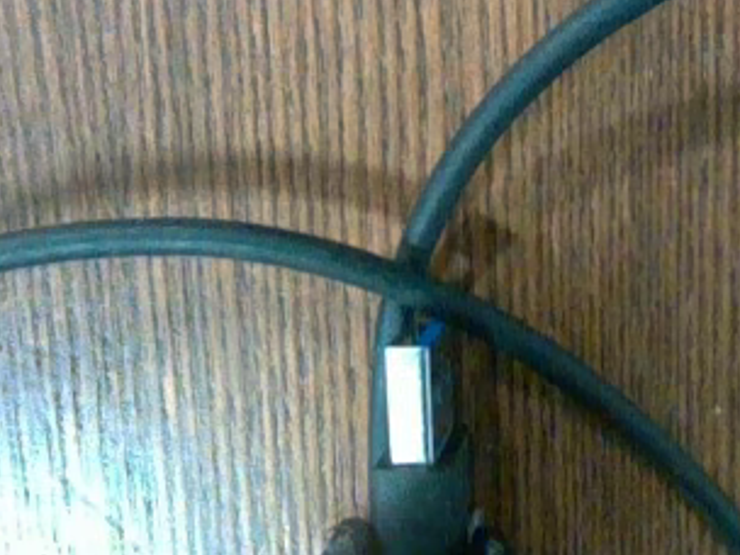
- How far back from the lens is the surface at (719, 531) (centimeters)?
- Around 9.4 cm.
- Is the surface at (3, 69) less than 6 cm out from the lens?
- No.
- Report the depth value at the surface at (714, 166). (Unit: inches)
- The camera is 3.6 in from the surface at (714, 166).
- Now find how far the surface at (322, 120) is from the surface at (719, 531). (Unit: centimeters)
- My estimate is 7.0 cm.
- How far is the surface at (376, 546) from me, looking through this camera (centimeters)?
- It's roughly 8.4 cm from the lens.
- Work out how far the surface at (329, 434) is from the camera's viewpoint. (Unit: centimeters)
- The camera is 9.8 cm from the surface at (329, 434).
